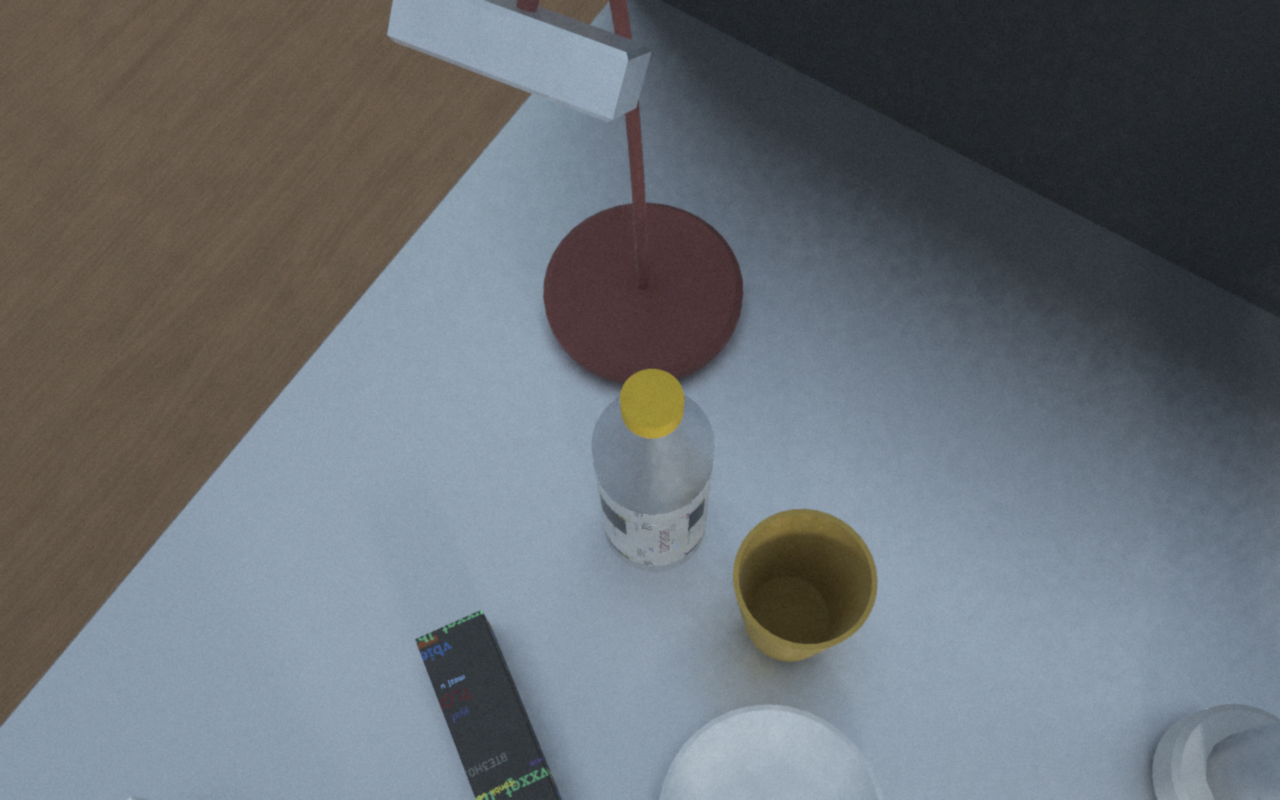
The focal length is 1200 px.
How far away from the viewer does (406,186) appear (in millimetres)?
1600

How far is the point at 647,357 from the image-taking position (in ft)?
2.496

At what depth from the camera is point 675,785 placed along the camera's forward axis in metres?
0.660

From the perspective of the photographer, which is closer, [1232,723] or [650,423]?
[650,423]

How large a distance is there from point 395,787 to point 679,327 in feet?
1.064

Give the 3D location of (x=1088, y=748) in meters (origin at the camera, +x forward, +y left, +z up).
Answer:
(0.682, -0.254, -0.198)

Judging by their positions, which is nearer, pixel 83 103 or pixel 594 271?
pixel 594 271

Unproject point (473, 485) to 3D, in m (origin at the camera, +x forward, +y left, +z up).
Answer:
(0.749, 0.104, -0.053)

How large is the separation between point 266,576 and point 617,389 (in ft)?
0.802

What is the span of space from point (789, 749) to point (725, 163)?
0.396m

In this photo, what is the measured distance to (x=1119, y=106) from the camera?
716 millimetres

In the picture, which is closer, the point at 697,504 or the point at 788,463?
the point at 697,504

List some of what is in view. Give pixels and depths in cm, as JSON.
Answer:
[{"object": "cup", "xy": [803, 583], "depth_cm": 71.7}]

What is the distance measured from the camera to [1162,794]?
2.161ft

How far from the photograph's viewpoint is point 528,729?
0.650 m

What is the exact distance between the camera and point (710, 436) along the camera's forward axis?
1.994 ft

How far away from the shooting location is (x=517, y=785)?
639 mm

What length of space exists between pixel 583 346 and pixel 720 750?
0.261 metres
